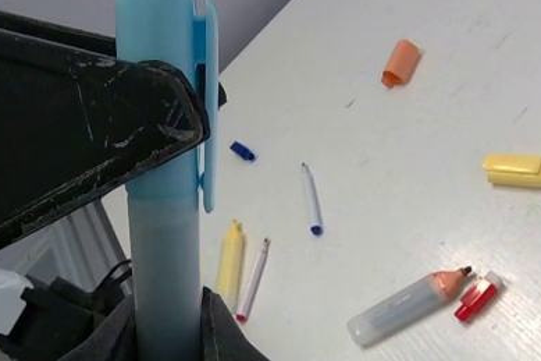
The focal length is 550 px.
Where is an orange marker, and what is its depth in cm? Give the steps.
Position in the image: (406, 56)
Opposite edges: (390, 87), (412, 43)
Span in pixels = √((412 − 390)² + (87 − 43)²) = 49 px
Physical span ≈ 4.5 cm
Distance = focal length × physical span ÷ span in pixels = 550 × 4.5 ÷ 49 = 50.5 cm
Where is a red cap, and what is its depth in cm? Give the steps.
Position in the image: (486, 287)
Opposite edges: (456, 317), (497, 276)
Span in pixels = √((497 − 456)² + (317 − 276)²) = 58 px
Physical span ≈ 4.2 cm
Distance = focal length × physical span ÷ span in pixels = 550 × 4.2 ÷ 58 = 39.8 cm
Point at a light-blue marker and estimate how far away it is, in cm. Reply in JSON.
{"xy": [162, 28], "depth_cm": 9.6}
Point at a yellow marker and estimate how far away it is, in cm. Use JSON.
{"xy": [508, 169], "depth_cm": 40.9}
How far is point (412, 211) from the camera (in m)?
0.464
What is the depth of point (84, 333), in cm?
51.9
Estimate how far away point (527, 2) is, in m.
0.484
